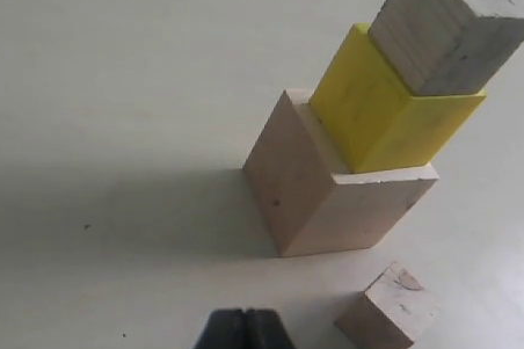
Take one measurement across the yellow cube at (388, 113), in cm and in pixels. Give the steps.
Physical size ≈ 8.0 cm
Endpoints: (324, 77), (442, 145)
Size in the image = √((442 - 324)² + (145 - 77)²) = 136 px
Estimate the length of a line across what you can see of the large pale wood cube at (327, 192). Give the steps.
Physical size ≈ 10.8 cm
Endpoints: (254, 147), (389, 230)
Size in the image = √((389 - 254)² + (230 - 147)²) = 158 px
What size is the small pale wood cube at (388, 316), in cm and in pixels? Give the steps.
Physical size ≈ 5.4 cm
Endpoints: (357, 347), (421, 285)
Size in the image = √((421 - 357)² + (347 - 285)²) = 89 px
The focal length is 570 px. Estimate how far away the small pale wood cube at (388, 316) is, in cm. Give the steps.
Distance from the camera = focal length · physical size / size in the image = 570 · 5.4 / 89 = 34.6 cm
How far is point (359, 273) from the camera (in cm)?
39.2
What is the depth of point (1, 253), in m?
0.308
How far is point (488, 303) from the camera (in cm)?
41.9
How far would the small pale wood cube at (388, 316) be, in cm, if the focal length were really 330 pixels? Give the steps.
Distance from the camera = focal length · physical size / size in the image = 330 · 5.4 / 89 = 20.0 cm
